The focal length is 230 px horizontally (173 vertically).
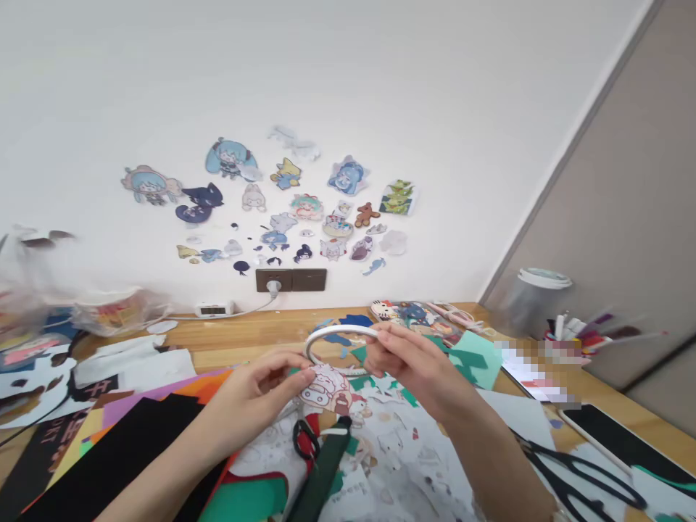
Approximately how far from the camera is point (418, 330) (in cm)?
54.8

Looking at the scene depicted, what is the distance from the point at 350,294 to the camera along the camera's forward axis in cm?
64.4

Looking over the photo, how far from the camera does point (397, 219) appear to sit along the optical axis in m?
0.555

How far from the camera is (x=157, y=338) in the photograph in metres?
0.434

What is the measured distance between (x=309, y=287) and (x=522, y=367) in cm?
56.7

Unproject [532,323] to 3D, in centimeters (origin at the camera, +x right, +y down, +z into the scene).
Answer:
(48.1, 21.8, 63.0)

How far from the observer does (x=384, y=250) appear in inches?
23.46

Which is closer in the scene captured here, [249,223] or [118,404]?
[118,404]

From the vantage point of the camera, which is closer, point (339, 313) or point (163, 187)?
point (163, 187)

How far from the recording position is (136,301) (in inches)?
17.61

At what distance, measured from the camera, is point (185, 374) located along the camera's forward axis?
0.379m

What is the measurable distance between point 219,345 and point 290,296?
8.21 inches

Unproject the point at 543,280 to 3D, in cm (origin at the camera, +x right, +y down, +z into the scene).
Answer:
(44.9, 6.2, 55.9)

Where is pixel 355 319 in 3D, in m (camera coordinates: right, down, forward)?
(0.019, 0.210, 0.619)

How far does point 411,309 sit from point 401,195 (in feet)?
1.235

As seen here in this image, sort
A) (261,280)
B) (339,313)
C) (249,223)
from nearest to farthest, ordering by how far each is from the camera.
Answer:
(249,223) → (261,280) → (339,313)

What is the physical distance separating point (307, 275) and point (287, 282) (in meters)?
0.056

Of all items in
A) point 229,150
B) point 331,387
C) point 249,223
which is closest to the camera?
point 331,387

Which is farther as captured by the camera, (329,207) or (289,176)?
(329,207)

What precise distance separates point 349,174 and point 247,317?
1.699 ft

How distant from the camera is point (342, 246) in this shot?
1.823 feet

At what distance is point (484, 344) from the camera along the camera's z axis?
0.513 m

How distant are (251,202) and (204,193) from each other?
0.084 metres
